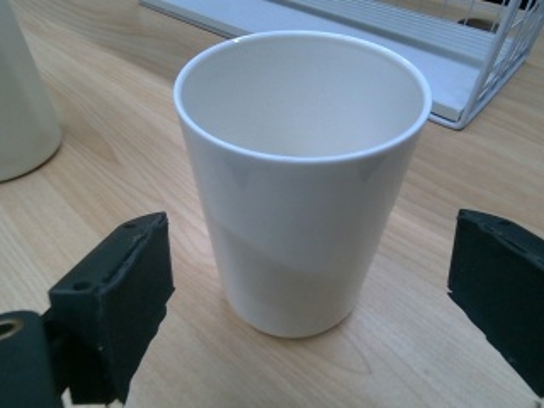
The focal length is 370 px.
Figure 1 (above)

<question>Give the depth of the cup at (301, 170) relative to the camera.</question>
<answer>3.3 inches</answer>
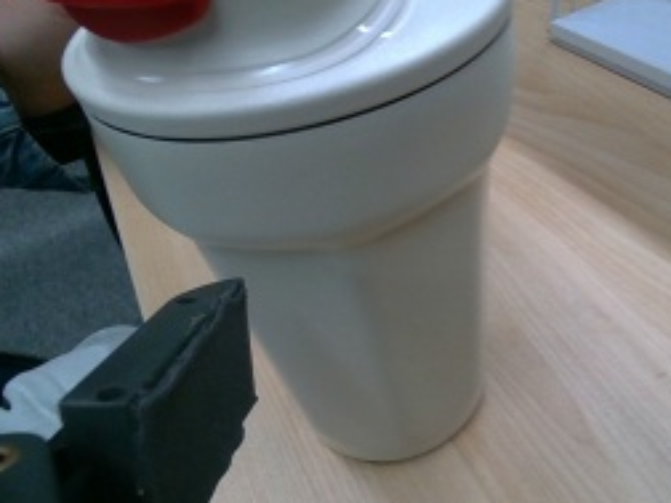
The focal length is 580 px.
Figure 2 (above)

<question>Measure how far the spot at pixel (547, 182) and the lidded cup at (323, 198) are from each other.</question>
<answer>8.1 inches</answer>
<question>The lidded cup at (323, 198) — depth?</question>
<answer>4.2 inches</answer>
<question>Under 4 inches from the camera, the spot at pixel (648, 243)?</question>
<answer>no</answer>
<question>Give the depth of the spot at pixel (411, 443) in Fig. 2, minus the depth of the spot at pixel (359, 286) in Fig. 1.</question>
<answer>1.4 inches</answer>
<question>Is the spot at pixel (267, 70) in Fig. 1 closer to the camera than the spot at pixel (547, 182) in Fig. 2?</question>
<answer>yes</answer>
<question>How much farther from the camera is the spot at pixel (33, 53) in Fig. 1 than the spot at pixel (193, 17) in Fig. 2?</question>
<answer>9.9 inches</answer>
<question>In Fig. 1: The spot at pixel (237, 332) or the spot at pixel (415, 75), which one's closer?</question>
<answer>the spot at pixel (415, 75)</answer>
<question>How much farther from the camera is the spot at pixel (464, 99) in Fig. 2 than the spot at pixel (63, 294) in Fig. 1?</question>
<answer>1.7 inches</answer>
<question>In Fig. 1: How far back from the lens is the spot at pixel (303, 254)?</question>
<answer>4.4 inches</answer>
